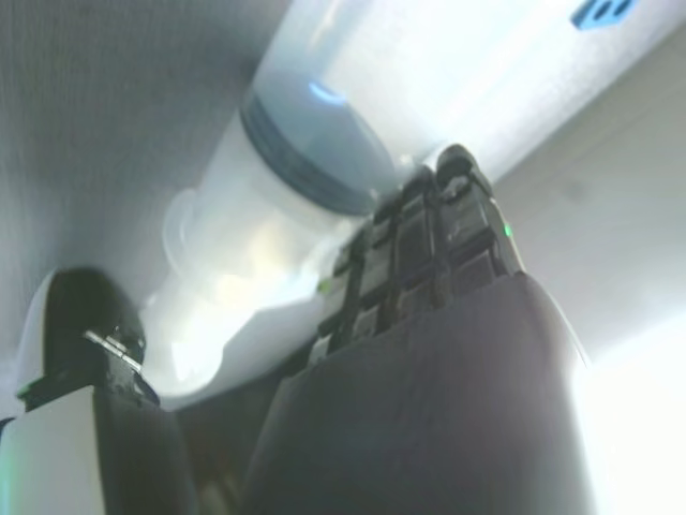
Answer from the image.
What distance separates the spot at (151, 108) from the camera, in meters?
That's 0.134 meters.
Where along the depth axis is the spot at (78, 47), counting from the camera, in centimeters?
Estimated at 10.5 centimeters.
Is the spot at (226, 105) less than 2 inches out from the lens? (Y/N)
N
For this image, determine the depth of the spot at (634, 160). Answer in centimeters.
It's roughly 41.7 centimeters from the lens.
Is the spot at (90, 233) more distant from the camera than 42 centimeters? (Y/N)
N
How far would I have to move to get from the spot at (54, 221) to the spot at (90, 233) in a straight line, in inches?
Roughly 0.7 inches in a straight line.
